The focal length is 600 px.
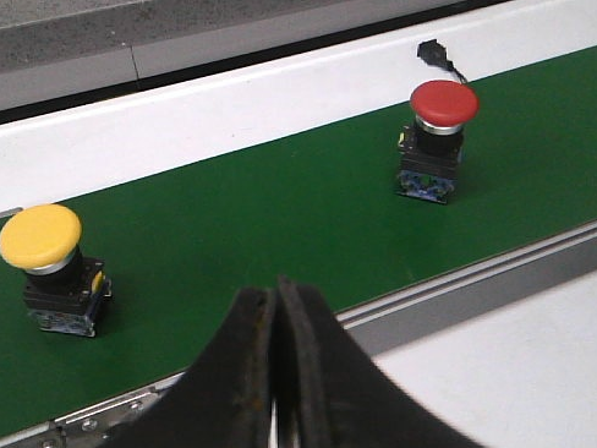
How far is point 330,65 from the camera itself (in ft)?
1.97

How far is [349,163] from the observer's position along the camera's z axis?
418mm

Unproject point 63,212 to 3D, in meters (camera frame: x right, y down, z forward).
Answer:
(-0.119, -0.006, 0.299)

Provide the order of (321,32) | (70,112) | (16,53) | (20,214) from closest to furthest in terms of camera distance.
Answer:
1. (20,214)
2. (16,53)
3. (70,112)
4. (321,32)

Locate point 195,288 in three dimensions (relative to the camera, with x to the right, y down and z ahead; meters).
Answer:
(-0.061, 0.038, 0.356)

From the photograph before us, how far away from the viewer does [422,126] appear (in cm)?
35.5

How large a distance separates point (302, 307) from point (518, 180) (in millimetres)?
334

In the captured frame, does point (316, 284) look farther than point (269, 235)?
No

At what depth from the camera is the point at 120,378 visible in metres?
0.32

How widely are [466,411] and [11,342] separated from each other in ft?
0.89

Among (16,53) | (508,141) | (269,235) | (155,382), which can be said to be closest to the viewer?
(155,382)

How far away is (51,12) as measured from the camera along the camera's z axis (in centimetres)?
48.9

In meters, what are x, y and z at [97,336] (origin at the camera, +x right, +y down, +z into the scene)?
(-0.112, 0.062, 0.336)

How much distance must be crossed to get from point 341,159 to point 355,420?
355 mm

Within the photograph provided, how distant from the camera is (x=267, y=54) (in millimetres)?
606

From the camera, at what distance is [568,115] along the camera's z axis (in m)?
0.45

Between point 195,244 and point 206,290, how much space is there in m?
0.04

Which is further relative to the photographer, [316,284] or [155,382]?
[316,284]

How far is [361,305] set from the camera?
1.151 feet

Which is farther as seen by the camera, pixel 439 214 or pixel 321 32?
pixel 321 32

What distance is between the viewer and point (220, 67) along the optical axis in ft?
1.96

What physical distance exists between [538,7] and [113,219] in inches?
20.69

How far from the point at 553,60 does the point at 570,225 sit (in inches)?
6.77
